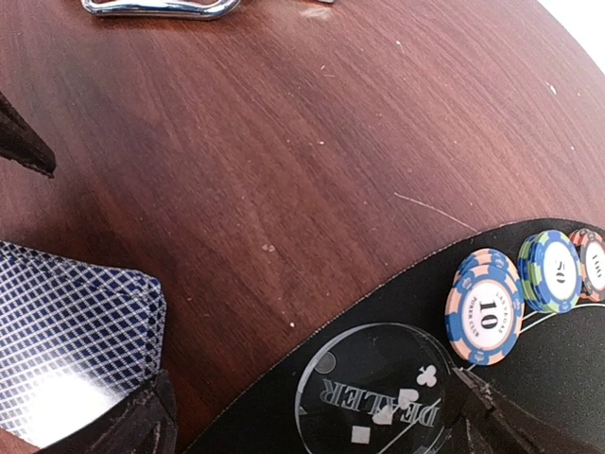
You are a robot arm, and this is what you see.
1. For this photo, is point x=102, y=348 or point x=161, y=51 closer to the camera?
Point x=102, y=348
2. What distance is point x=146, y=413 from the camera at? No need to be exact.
7 centimetres
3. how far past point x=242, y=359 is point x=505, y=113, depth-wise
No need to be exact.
6 centimetres
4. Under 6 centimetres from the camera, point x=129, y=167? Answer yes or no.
No
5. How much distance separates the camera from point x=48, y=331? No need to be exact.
8 centimetres
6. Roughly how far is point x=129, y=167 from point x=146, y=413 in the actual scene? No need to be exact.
9 centimetres
